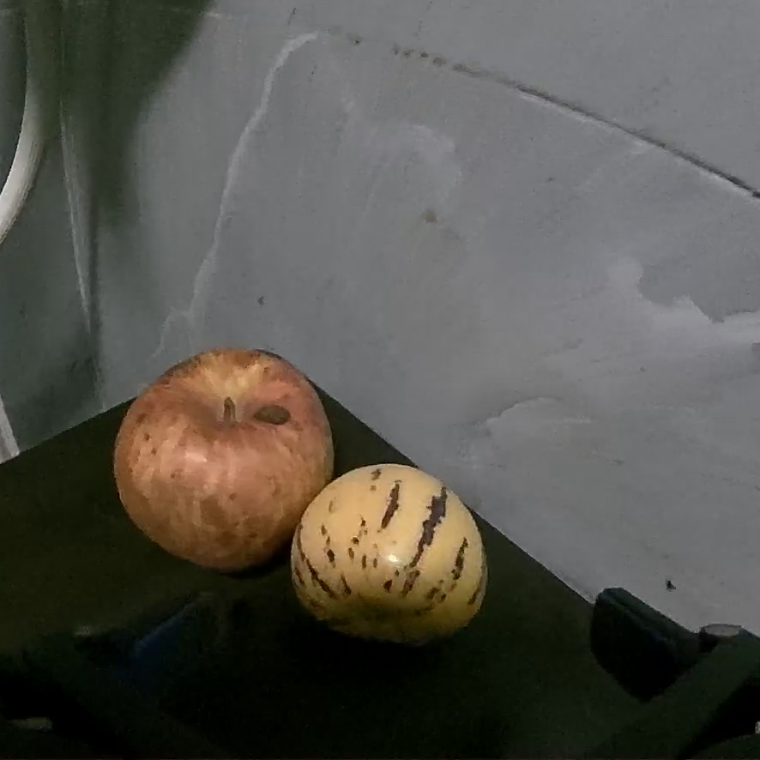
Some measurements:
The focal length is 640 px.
Input: Taking x to grow rightward, would the offset dx = x_object - x_centre for the apple be negative or positive?
Output: Negative.
Input: To help someone find the striped melon, should I tell them to look right of the apple in the image?
Output: Yes.
